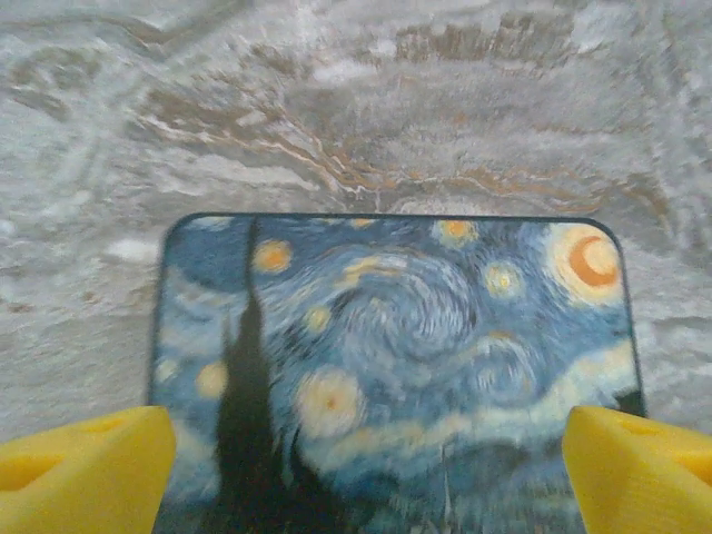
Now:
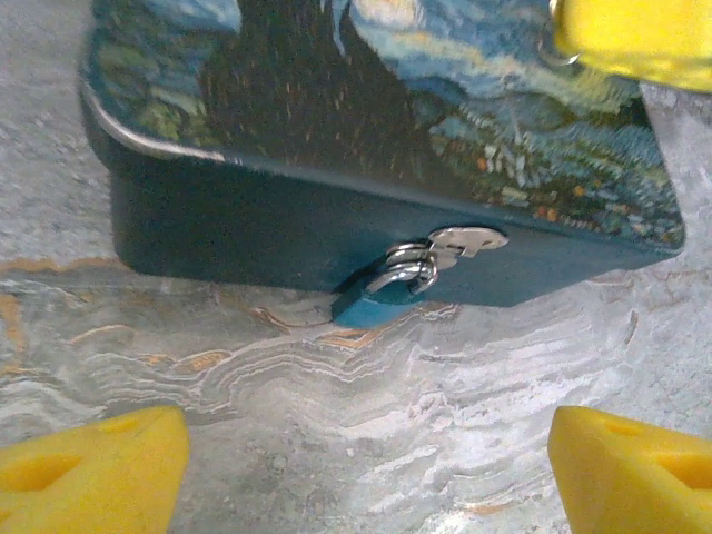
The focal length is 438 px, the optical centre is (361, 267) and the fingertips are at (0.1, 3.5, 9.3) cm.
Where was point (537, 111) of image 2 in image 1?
[476, 467]
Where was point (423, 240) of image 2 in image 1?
out of view
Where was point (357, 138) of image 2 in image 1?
out of view
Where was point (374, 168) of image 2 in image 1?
out of view
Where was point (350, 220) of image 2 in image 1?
out of view
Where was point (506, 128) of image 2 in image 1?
[436, 501]
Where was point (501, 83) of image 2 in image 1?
[438, 451]
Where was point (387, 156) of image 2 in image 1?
out of view
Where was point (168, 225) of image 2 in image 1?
out of view
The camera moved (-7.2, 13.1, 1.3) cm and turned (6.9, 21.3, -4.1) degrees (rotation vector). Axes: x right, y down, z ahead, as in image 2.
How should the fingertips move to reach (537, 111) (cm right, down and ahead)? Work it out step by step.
In image 1: (476, 467)
Lens distortion: small
Without the rotation = (476, 467) rotated by (-6.9, -21.3, 4.1) degrees = (295, 532)
Disparity in y = 532 - 111 = 421 px
Pixels from centre = 532 - 267 = 265 px
Depth = (focal length * move down - pixels from centre * move ahead) / disparity = (438 * 13.1 - 265 * 1.3) / 421 = (5737.8 - 344.5) / 421 = 5393.3 / 421 = 12.8 cm
Right of the camera = (x - centre x) * depth / focal length = (537 - 361) * 12.8 / 438 = 5.1 cm
Down from the camera = (y - centre y) * depth / focal length = (111 - 267) * 12.8 / 438 = -4.6 cm
From the fingertips = (right, down, depth) - fingertips = (5.1, -4.6, 12.8) - (0.1, 3.5, 9.3) = (5.0, -8.1, 3.5) cm
Is that point where the fingertips would close? no
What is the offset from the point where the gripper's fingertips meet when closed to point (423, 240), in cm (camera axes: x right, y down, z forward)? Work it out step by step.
In image 1: out of view, so can't triangulate
Estimated depth ≈ 11.7 cm
Right of the camera = (x - centre x) * depth / focal length = (423 - 361) * 11.7 / 438 = 1.7 cm
Down from the camera = (y - centre y) * depth / focal length = (240 - 267) * 11.7 / 438 = -0.7 cm
From the fingertips = (right, down, depth) - fingertips = (1.7, -0.7, 11.7) - (0.1, 3.5, 9.3) = (1.6, -4.2, 2.4) cm
Is that point where the fingertips would close? no
